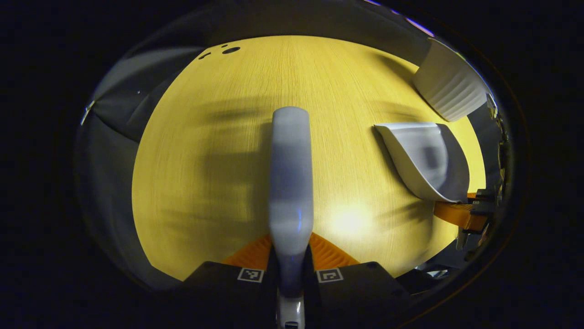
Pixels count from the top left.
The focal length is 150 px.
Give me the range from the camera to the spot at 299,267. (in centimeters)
9.0 cm.

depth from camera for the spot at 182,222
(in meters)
0.150 m.

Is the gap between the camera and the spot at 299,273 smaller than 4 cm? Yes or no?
No.

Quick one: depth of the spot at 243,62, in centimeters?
21.1 cm.

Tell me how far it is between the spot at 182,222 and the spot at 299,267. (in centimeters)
17.1 cm.

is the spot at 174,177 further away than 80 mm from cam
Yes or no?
Yes.

